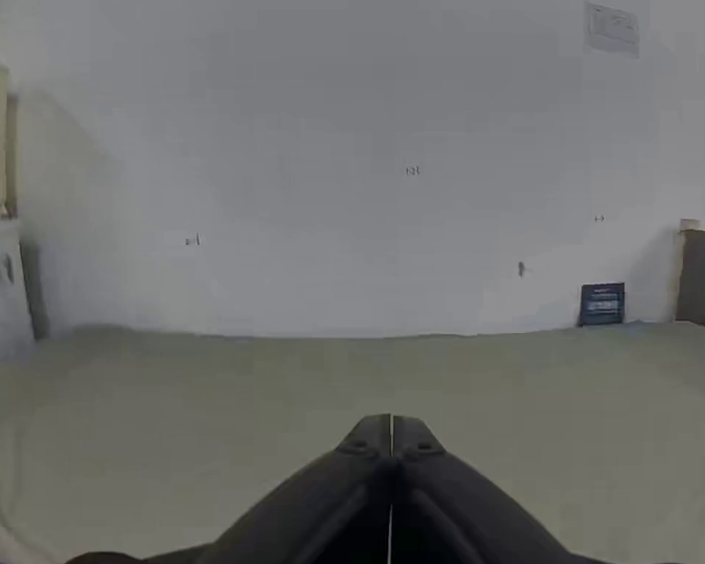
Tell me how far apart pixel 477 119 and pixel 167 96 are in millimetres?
942

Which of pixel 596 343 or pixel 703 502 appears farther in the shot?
pixel 596 343

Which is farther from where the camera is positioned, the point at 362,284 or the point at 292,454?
the point at 362,284

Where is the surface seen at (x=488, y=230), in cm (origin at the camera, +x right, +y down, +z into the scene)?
(40.4, -15.1, 119.2)

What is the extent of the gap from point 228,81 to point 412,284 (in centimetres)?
81.9

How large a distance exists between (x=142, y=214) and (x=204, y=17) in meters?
0.636

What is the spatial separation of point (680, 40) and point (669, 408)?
131.0 cm

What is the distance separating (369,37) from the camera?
3.505ft

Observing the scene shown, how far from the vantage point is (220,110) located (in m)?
1.126

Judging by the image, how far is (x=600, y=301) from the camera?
123.0 cm

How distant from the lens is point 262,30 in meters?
1.067

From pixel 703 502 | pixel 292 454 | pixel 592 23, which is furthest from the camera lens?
pixel 592 23

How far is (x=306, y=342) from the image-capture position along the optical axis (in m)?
1.181

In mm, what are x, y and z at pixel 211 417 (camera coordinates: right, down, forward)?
(-273, 261, 754)

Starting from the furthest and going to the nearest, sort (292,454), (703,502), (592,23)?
1. (592,23)
2. (292,454)
3. (703,502)

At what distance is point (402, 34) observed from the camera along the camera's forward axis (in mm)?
1064

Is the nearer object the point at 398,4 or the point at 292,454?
the point at 292,454

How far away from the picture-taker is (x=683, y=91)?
3.471 ft

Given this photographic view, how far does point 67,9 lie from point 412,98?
1266 millimetres

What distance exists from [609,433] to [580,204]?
2.626 feet

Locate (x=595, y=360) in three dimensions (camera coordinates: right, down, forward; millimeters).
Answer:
(612, 213, 933)

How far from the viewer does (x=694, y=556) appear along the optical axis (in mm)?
322

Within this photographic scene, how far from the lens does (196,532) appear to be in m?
0.465
